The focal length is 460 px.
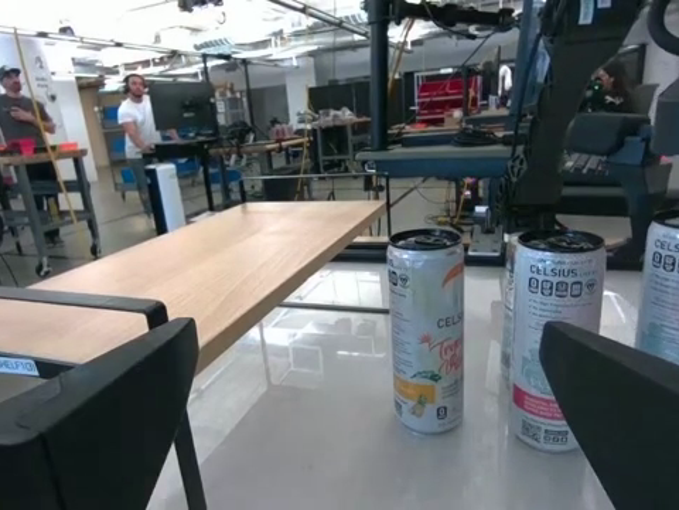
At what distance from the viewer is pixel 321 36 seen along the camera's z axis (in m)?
4.29

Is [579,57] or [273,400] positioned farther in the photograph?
[273,400]

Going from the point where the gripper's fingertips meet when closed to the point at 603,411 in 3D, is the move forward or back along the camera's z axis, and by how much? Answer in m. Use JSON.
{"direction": "back", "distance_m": 0.022}

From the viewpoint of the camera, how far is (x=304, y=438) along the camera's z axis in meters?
0.39

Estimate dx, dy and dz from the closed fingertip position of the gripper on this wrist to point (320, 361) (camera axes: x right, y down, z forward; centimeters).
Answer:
(-2.9, 9.8, 39.4)

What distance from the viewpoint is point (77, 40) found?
4.03 metres

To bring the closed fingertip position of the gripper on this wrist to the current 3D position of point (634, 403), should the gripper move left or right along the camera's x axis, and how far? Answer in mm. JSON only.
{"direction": "right", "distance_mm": 44}

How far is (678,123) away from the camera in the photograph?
247 mm

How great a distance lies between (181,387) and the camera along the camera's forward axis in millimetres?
95

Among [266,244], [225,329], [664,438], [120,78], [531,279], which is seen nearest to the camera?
[664,438]

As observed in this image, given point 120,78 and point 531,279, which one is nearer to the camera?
point 531,279

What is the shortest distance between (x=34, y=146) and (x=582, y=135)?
3.69 meters

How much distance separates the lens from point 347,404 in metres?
0.43

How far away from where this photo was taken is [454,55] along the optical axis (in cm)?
394.3

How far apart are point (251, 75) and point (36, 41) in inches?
72.33

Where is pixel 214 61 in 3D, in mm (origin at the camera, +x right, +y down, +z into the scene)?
(-1189, -1828, 4308)

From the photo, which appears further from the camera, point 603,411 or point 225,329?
point 225,329

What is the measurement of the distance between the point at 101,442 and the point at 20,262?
3888 millimetres

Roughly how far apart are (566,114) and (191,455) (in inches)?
12.83

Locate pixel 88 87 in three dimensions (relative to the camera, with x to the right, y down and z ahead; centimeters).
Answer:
(-234.3, -156.2, 419.6)

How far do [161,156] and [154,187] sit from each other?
140.0 cm

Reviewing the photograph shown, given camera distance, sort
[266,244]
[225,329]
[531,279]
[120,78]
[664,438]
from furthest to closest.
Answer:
1. [120,78]
2. [266,244]
3. [531,279]
4. [225,329]
5. [664,438]

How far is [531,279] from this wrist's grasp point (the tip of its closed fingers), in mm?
224

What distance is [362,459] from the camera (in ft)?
1.17

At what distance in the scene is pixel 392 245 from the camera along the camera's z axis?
1.110 feet

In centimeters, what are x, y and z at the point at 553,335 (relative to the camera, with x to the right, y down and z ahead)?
(4.8, 1.8, 10.4)

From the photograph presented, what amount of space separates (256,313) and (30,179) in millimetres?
3735
